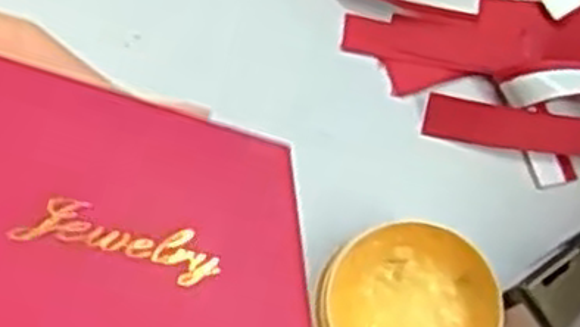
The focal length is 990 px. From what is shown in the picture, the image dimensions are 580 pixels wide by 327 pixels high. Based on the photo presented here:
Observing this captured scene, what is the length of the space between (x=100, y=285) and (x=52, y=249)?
12 mm

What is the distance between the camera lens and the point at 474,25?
0.363 metres

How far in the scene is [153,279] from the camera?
7.83 inches

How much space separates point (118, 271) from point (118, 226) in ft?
0.035

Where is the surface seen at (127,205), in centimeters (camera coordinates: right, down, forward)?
(-3.4, 0.9, 20.6)

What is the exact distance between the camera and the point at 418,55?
358mm

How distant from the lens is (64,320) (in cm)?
18.4

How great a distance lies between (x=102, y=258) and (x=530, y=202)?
19.5cm

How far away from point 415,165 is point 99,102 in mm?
150

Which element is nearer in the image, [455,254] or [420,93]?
[455,254]

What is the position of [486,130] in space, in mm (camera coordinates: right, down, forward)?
(67, -11, 344)

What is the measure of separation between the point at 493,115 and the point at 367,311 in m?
0.083

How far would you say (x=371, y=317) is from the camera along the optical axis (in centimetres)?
30.9

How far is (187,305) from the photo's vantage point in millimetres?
199

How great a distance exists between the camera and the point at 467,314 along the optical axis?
30.8 cm

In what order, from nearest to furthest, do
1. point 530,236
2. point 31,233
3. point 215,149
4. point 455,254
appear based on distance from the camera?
point 31,233 < point 215,149 < point 455,254 < point 530,236

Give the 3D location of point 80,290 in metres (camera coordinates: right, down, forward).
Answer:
(-0.041, 0.025, 0.189)

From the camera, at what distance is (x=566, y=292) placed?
1.110 ft

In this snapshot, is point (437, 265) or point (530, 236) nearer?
point (437, 265)

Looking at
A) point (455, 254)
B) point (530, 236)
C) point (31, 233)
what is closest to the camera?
point (31, 233)

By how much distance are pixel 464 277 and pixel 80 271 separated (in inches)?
6.02

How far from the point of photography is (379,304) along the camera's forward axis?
31.0 centimetres
